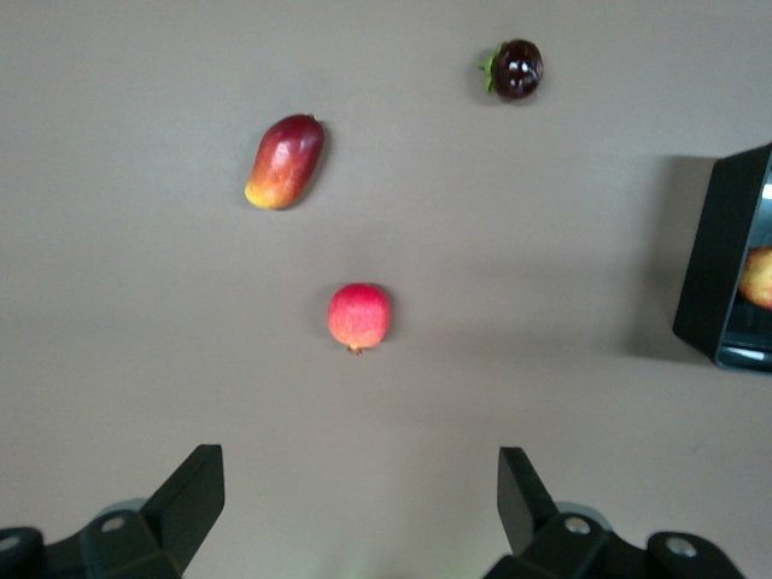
[request] What's the biggest dimension of the red-yellow mango-like fruit at x=291, y=145? Measure in cm. Answer in a sentence.
[reply] I'd put the red-yellow mango-like fruit at x=291, y=145 at 11.4 centimeters.
[request] Width of the dark purple fruit at x=513, y=69 please. Measure in cm. Tell me briefly.
[reply] Somewhere near 6.1 centimeters.
[request] What's the grasp width for the red-yellow mango-like fruit at x=291, y=145? Measure in cm. Tell me briefly.
[reply] 6.4 centimeters wide.
[request] How far into the scene is the dark purple fruit at x=513, y=69, counting from the camera? Measure in cm. Tell me briefly.
[reply] Roughly 50.0 centimeters from the viewpoint.
